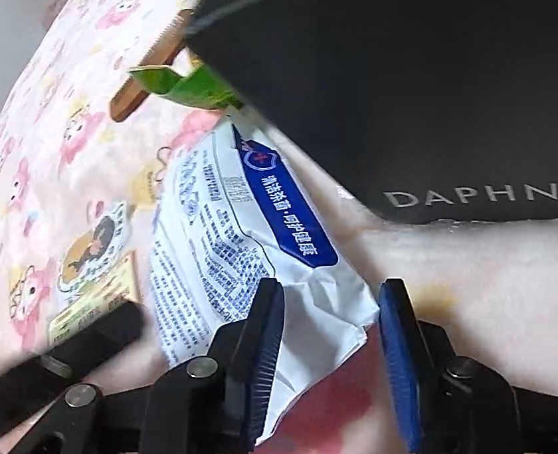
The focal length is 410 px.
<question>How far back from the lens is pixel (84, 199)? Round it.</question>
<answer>32 cm.</answer>
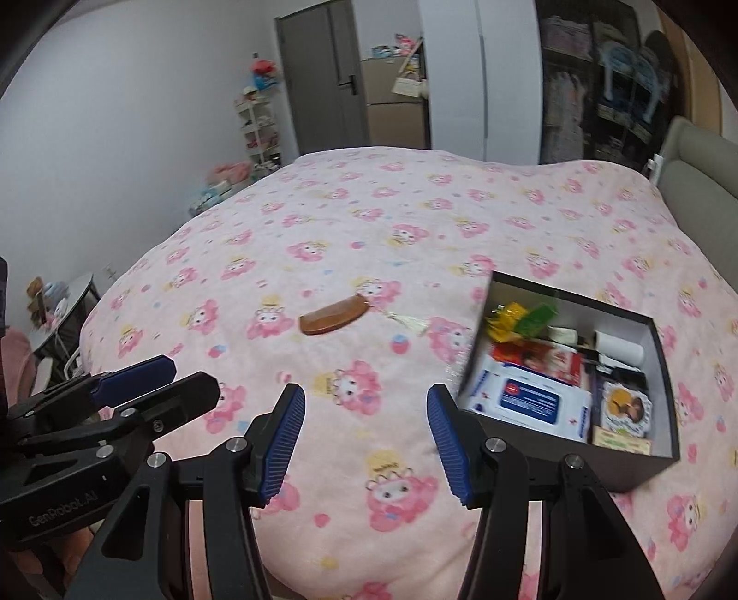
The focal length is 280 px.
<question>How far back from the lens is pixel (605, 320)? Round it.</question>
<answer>32 cm.</answer>
